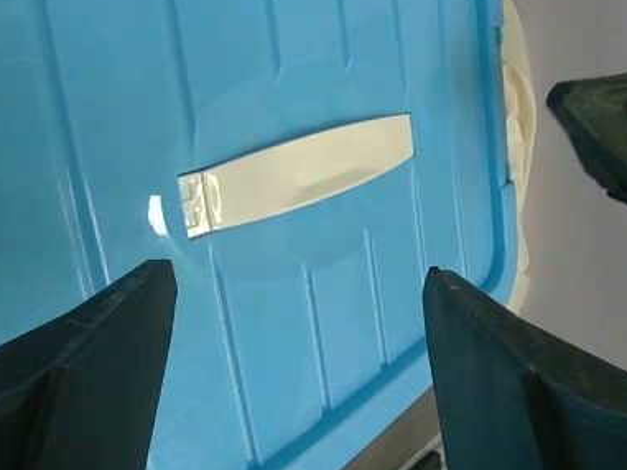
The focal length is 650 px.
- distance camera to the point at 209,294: 0.211 meters
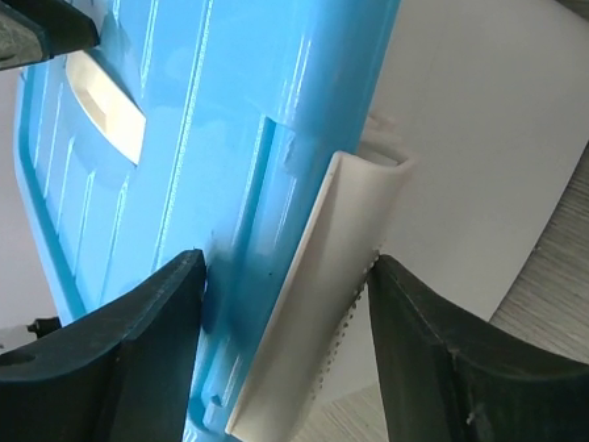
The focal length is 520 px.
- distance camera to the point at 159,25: 0.172 meters
